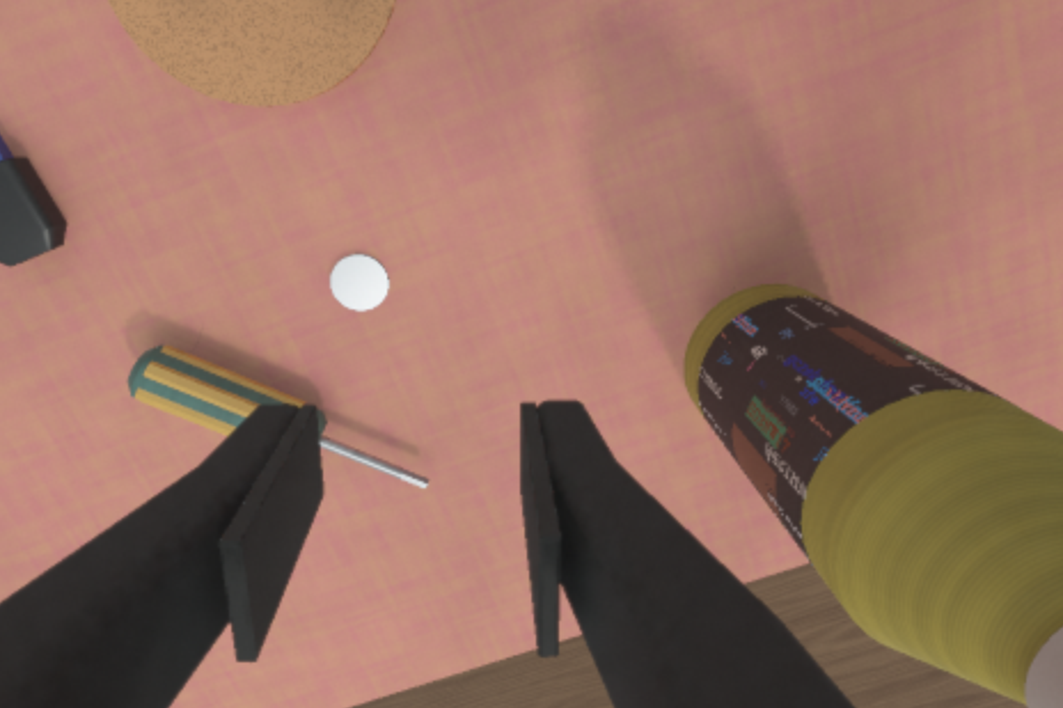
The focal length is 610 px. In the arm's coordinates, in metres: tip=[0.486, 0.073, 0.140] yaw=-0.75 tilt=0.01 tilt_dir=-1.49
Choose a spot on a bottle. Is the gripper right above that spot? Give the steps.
Bottle: pixel (967, 539)
Spot straight below the gripper: (449, 264)
Error right in the image: about 0.098 m
Error up in the image: about -0.024 m
Image right, in the arm's axes = (cos(yaw), sin(yaw)) = (cos(-0.75), sin(-0.75)) = (0.732, -0.682)
Image up, in the arm's axes = (-sin(yaw), cos(yaw)) = (0.682, 0.732)
Move = error right * image right + error up * image up = 0.098 * (0.732, -0.682) + (-0.024) * (0.682, 0.732) = (0.055, -0.084) m
Target = tip + move = (0.486, 0.073) + (0.055, -0.084) = (0.541, -0.011) m
Distance to move = sqrt(0.055^2 + (-0.084)^2) = 0.100 m
Lined up (within 0.02 m)? 0.100 >= 0.02, so no
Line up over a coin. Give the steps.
Coin: pixel (360, 282)
Spot straight below the gripper: (449, 264)
Error right in the image: about -0.031 m
Error up in the image: about -0.005 m
Image right, in the arm's axes = (cos(yaw), sin(yaw)) = (cos(-0.75), sin(-0.75)) = (0.732, -0.682)
Image up, in the arm's axes = (-sin(yaw), cos(yaw)) = (0.682, 0.732)
Move = error right * image right + error up * image up = -0.031 * (0.732, -0.682) + (-0.005) * (0.682, 0.732) = (-0.026, 0.017) m
Target = tip + move = (0.486, 0.073) + (-0.026, 0.017) = (0.460, 0.090) m
Distance to move = sqrt((-0.026)^2 + 0.017^2) = 0.031 m
Lined up already (within 0.02 m)? 0.031 >= 0.02, so no
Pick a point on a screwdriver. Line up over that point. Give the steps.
Screwdriver: pixel (225, 399)
Spot straight below the gripper: (449, 264)
Error right in the image: about -0.074 m
Error up in the image: about -0.040 m
Image right, in the arm's axes = (cos(yaw), sin(yaw)) = (cos(-0.75), sin(-0.75)) = (0.732, -0.682)
Image up, in the arm's axes = (-sin(yaw), cos(yaw)) = (0.682, 0.732)
Move = error right * image right + error up * image up = -0.074 * (0.732, -0.682) + (-0.040) * (0.682, 0.732) = (-0.081, 0.021) m
Target = tip + move = (0.486, 0.073) + (-0.081, 0.021) = (0.405, 0.094) m
Distance to move = sqrt((-0.081)^2 + 0.021^2) = 0.084 m
Lined up already (within 0.02 m)? 0.084 >= 0.02, so no
